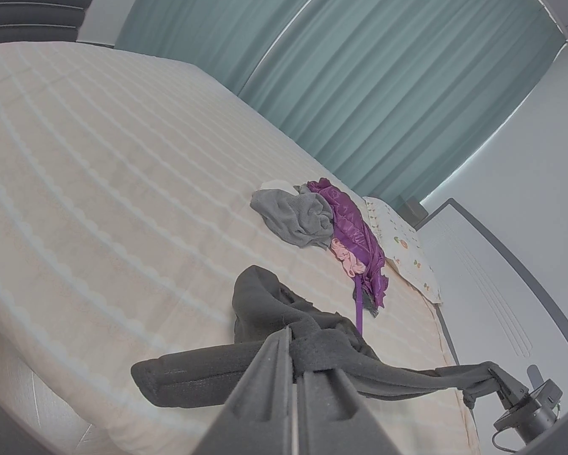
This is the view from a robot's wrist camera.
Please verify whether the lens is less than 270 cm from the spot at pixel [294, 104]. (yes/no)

yes

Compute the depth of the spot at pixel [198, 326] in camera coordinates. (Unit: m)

approx. 0.274 m

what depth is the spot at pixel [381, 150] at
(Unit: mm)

approx. 1526 mm

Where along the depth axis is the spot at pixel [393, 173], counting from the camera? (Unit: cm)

approx. 159.5 cm

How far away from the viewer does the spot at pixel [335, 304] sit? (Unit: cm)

approx. 48.7 cm

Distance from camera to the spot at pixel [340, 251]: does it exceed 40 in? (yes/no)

no

